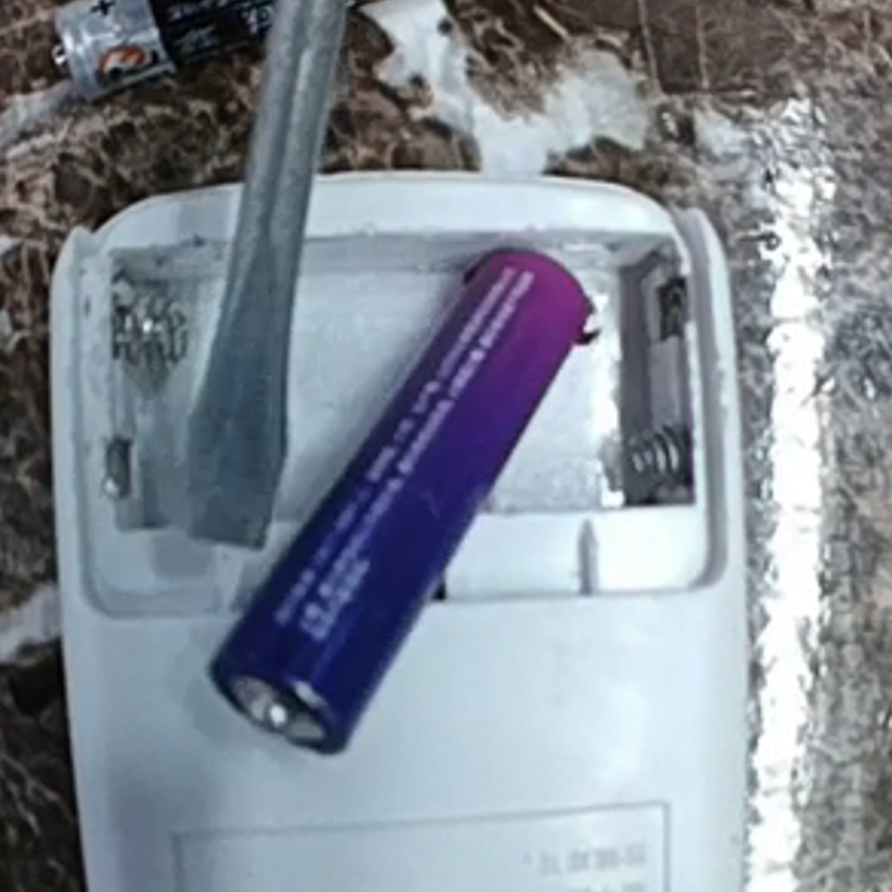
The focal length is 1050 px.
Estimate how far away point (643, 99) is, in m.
0.09
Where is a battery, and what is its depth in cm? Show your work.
Location: (325, 627)
Endpoints: (265, 729), (539, 256)
Apparent span = √((539 - 265)² + (729 - 256)²) = 547 px
Actual span ≈ 4.1 cm
Depth = focal length × actual span / apparent span = 1050 × 4.1 / 547 = 7.9 cm
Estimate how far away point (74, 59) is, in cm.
8.4
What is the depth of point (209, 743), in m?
0.08
